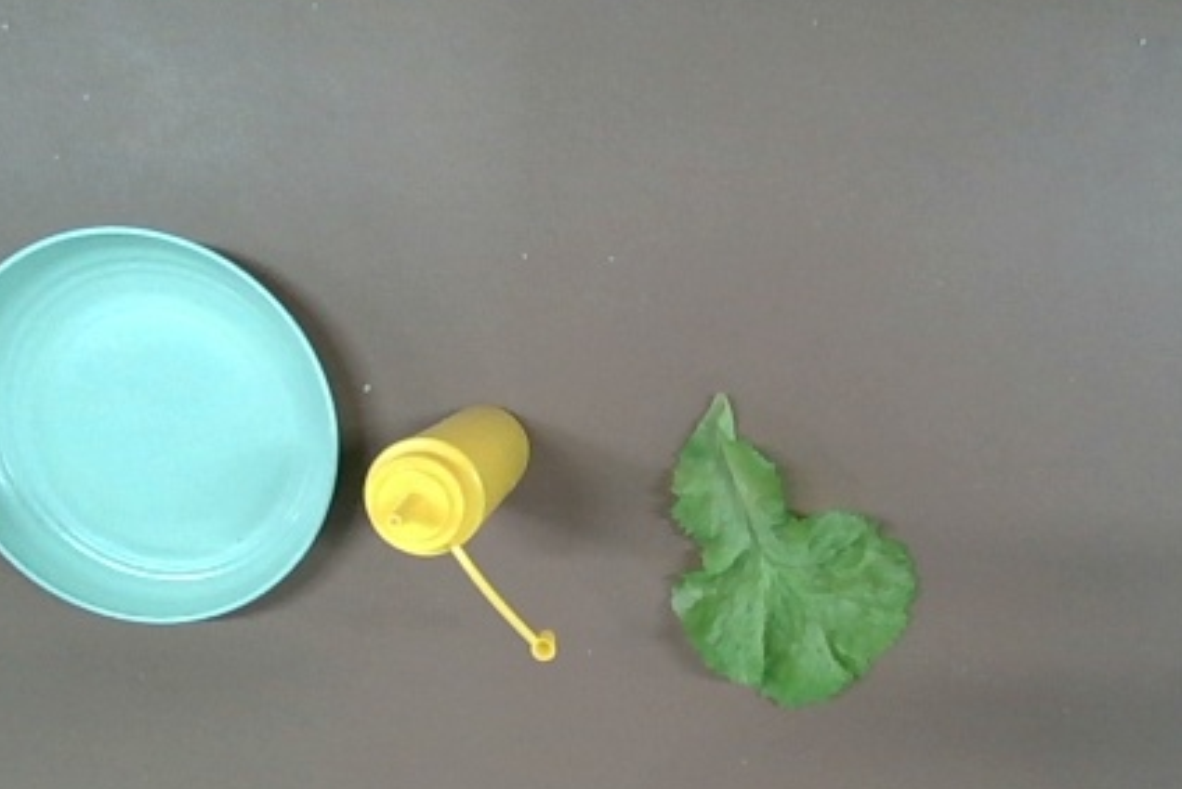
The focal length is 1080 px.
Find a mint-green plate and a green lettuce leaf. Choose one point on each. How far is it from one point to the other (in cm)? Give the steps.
Mint-green plate: at (135, 400), depth ≈ 55.0 cm
Green lettuce leaf: at (798, 600), depth ≈ 57.1 cm
Difference in the image plane ≈ 35.7 cm
Depth difference = 57.1 − 55.0 = 2.1 cm
Distance = √(difference in the image plane² + depth difference²) = √(35.7² + 2.1²) = 35.8 cm
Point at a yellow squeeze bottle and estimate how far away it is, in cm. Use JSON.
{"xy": [439, 483], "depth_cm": 41.1}
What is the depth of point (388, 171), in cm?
52.7
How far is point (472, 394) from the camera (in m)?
0.555
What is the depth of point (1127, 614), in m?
0.584
